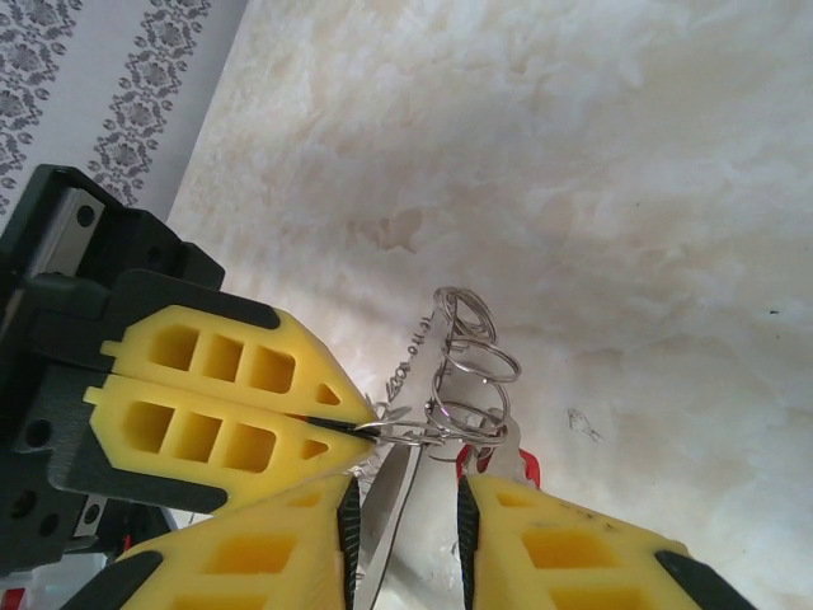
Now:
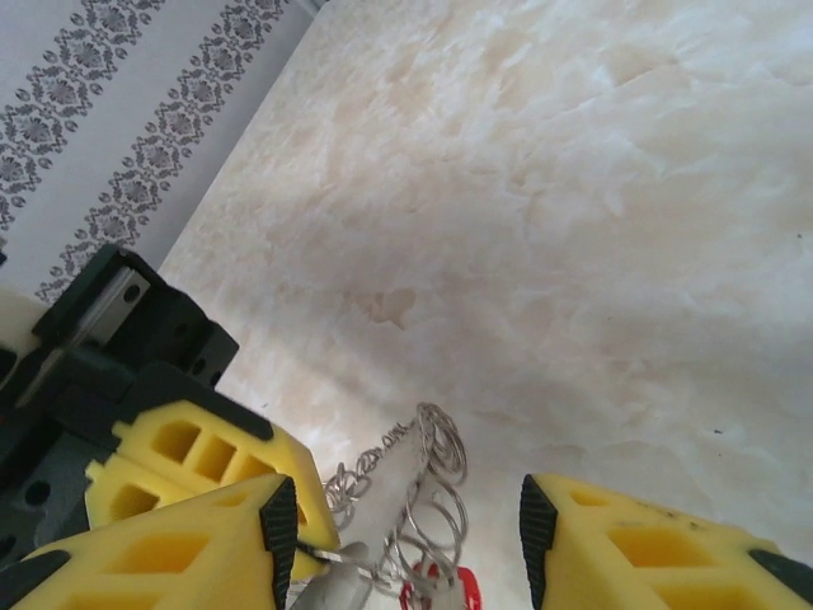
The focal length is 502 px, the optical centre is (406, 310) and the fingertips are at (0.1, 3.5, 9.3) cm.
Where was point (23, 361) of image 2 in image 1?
out of view
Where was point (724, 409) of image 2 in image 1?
[780, 286]
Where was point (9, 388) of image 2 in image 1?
out of view
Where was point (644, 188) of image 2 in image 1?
[665, 48]
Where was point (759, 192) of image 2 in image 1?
[804, 27]
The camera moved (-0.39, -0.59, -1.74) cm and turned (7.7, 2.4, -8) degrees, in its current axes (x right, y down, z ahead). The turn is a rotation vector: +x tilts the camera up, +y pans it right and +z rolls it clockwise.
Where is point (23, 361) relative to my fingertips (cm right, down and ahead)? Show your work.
Same point in image 1: out of view, so can't triangulate
Depth ≈ 14.2 cm
Right of the camera ≈ -11.0 cm
Down from the camera ≈ 1.5 cm
Offset = (right, down, depth) − fingertips = (-11.0, 1.5, 14.2) − (0.1, 3.5, 9.3) = (-11.1, -2.0, 4.9) cm
Between the fingers? no
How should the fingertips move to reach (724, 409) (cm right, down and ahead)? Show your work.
Same point in image 1: (780, 286)
Lens distortion: small
With the camera's turn undone = (780, 286) rotated by (-7.7, -2.4, 8) degrees = (747, 403)
Parallax in x = 747 − 724 = 23 px
Pixels from centre = 747 − 406 = 341 px
Depth = (focal length × move right − pixels from centre × move ahead) ÷ parallax = (502 × (-0.39) − 341 × (-1.74)) ÷ 23 = (-195.78 − (-593.34)) ÷ 23 = 397.56 ÷ 23 = 17.3 cm
Right of the camera ≈ 11.1 cm
Down from the camera ≈ 3.5 cm
Offset = (right, down, depth) − fingertips = (11.1, 3.5, 17.3) − (0.1, 3.5, 9.3) = (11.0, 0.0, 8.0) cm
Between the fingers? no
